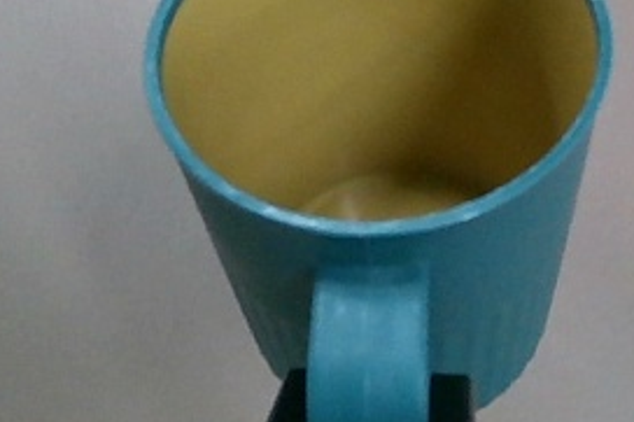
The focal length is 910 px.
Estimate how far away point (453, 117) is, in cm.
22.4
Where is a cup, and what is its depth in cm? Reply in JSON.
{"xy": [376, 61], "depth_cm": 20.9}
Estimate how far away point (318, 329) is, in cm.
13.1
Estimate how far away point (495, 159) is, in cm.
23.0
